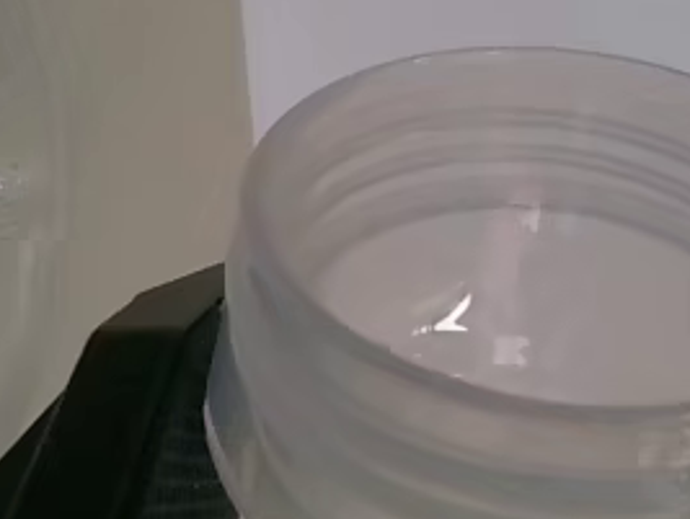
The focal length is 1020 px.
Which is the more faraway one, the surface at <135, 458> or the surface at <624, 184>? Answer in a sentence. In this photo, of the surface at <135, 458> and the surface at <624, 184>, the more distant one is the surface at <624, 184>.
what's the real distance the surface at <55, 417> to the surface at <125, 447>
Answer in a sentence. The surface at <55, 417> and the surface at <125, 447> sit about 0.007 metres from each other.
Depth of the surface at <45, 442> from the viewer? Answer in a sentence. The range from the camera to the surface at <45, 442> is 0.070 metres.
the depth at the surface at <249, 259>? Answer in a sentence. The surface at <249, 259> lies at roughly 0.082 metres from the camera.
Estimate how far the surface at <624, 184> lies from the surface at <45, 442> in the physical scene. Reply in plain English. Straight-line distance, the surface at <45, 442> to the surface at <624, 184>: 0.056 metres.
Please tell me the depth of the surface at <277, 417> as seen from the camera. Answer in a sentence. From where the picture was taken, the surface at <277, 417> is about 0.074 metres away.
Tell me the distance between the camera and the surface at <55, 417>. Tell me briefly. The surface at <55, 417> sits 0.072 metres from the camera.
